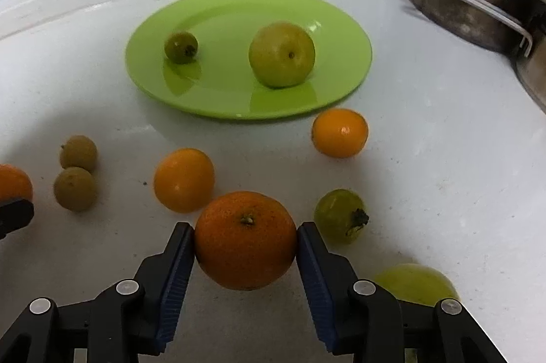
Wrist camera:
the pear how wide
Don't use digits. Five centimetres.
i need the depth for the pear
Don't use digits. Twenty centimetres.
